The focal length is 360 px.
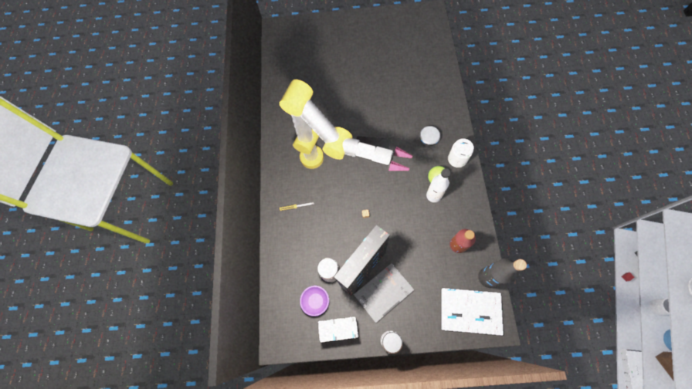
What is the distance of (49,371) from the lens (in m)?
1.962

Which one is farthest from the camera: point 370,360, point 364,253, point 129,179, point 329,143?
point 129,179

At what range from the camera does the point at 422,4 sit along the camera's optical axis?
5.913ft

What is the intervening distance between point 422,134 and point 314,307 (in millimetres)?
816

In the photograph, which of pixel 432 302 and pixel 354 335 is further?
pixel 432 302

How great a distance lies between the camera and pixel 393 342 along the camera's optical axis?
117.2 centimetres

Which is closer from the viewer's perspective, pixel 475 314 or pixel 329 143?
pixel 329 143

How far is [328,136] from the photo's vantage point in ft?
3.897

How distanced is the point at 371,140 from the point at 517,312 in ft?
4.044

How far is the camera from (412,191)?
1.471 m

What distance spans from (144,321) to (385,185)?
1.579 metres

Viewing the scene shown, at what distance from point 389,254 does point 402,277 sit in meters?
0.099

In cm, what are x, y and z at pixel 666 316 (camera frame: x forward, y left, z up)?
(171.2, -151.2, -57.7)

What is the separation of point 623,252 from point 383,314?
61.20 inches

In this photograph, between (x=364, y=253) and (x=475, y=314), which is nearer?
(x=364, y=253)

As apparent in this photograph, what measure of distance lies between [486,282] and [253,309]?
0.824 meters

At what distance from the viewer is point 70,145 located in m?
1.902

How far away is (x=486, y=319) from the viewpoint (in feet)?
4.213

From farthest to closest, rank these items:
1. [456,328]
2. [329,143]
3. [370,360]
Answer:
[370,360], [456,328], [329,143]

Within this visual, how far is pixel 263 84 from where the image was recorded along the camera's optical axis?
169.2 centimetres

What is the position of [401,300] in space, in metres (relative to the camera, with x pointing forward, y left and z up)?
(1.322, -0.201, -0.386)

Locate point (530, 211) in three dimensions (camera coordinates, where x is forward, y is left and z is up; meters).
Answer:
(2.112, -1.075, -0.097)

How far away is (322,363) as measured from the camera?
1.832 metres
